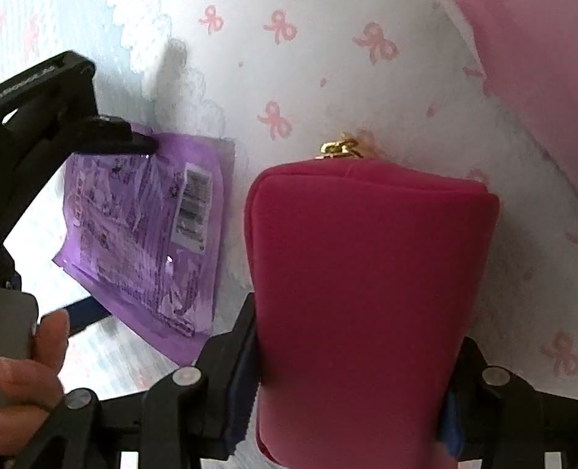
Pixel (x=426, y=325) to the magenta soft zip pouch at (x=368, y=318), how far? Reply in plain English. 0.013 m
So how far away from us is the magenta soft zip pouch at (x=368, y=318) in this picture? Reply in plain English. Depth: 0.081 m.
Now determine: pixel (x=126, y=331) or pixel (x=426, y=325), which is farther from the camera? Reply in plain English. Farther: pixel (x=126, y=331)
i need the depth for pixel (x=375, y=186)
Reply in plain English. 0.077 m from the camera.
